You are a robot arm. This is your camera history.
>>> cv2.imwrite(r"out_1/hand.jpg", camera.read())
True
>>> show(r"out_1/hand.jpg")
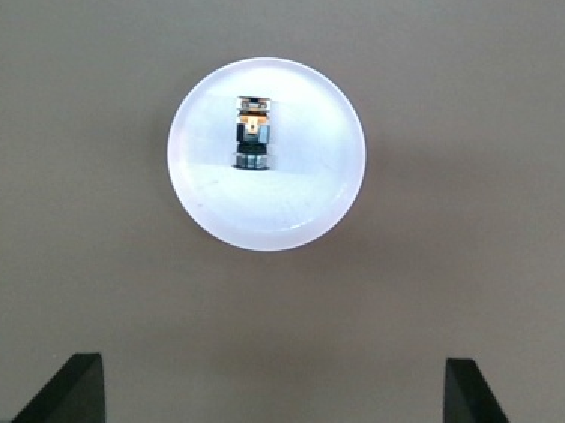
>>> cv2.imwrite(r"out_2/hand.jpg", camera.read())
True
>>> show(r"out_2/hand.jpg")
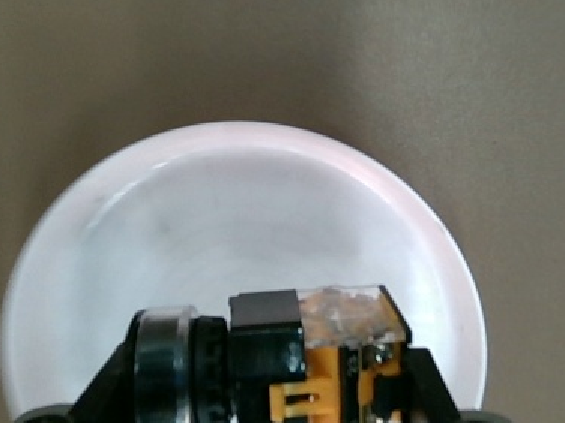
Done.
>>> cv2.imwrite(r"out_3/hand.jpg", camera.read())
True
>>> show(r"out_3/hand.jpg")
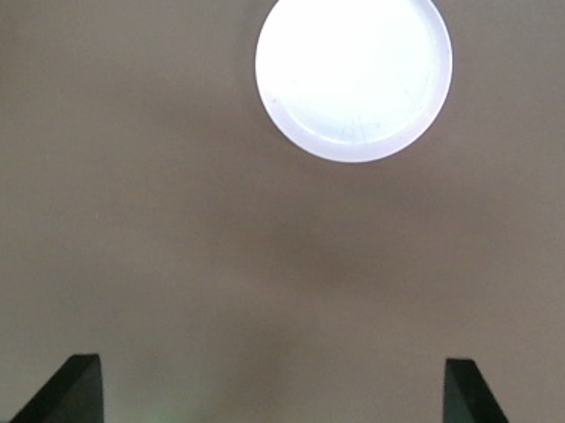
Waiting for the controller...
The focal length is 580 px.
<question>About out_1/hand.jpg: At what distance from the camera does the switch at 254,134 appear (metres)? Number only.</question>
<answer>0.524</answer>
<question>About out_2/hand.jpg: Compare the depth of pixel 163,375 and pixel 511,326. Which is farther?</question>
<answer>pixel 511,326</answer>
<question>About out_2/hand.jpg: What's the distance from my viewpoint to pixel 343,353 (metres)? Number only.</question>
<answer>0.138</answer>
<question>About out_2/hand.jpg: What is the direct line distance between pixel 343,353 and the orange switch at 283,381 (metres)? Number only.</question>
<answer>0.016</answer>
